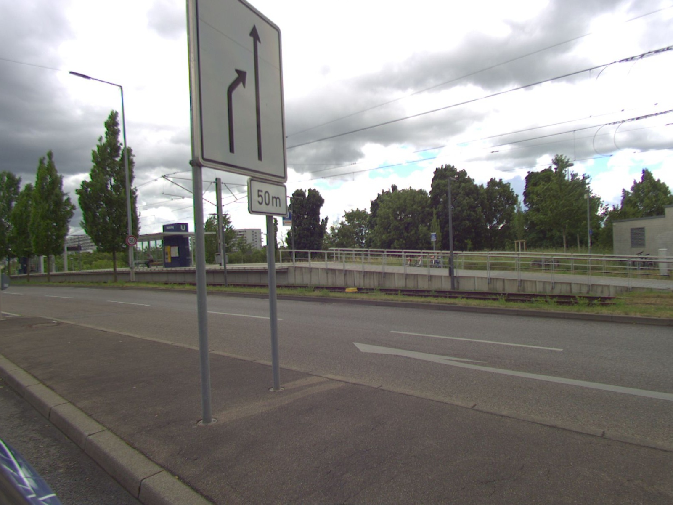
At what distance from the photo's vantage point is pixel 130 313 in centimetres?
1215

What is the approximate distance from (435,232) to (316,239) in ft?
72.1

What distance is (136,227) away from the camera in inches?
1065

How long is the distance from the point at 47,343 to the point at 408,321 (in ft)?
22.1

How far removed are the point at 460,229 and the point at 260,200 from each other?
4055cm

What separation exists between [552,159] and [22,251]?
42.7 m

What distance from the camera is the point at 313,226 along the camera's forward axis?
57.7 m

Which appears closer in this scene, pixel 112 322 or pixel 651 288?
pixel 112 322

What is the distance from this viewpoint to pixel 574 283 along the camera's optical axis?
49.2ft

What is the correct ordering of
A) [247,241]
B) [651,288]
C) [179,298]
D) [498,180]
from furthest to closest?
1. [247,241]
2. [498,180]
3. [179,298]
4. [651,288]

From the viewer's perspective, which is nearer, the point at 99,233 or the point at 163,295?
the point at 163,295

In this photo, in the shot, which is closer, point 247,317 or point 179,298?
point 247,317

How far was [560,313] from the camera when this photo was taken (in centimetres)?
922

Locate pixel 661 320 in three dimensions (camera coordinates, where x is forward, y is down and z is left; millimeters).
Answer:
(8103, 1286, -6383)

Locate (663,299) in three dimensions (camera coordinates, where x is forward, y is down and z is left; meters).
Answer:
(11.93, 1.32, -9.48)

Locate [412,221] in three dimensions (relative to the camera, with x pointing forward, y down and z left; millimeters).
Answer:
(43365, -3173, -7908)

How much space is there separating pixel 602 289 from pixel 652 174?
3454 centimetres

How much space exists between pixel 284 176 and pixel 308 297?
9912mm

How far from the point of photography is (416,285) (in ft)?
62.4

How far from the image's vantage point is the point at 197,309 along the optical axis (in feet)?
41.7

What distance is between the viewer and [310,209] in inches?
2266

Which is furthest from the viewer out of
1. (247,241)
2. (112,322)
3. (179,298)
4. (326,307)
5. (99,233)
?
(247,241)

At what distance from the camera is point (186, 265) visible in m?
35.0
